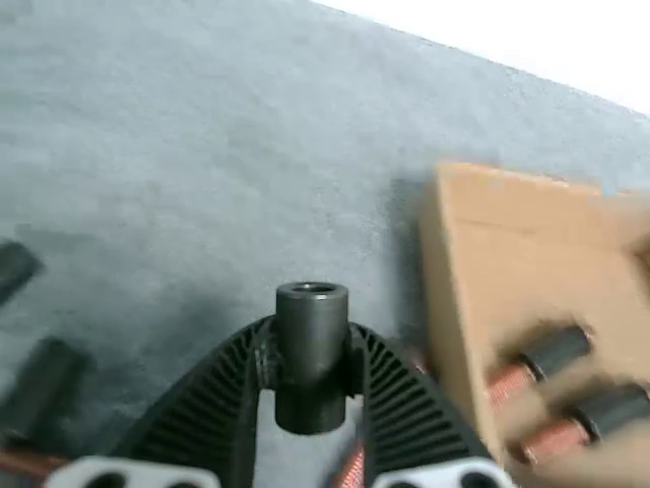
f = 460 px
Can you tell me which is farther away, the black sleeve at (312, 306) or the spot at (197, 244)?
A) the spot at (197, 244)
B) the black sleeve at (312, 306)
A
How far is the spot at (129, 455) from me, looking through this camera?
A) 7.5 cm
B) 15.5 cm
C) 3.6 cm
A
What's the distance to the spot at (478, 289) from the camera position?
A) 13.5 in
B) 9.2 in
B
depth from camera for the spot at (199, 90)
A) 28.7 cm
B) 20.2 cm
A
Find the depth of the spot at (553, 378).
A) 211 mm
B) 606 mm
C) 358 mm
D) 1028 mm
A
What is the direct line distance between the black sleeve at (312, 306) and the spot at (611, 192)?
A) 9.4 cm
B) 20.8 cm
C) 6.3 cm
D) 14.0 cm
B
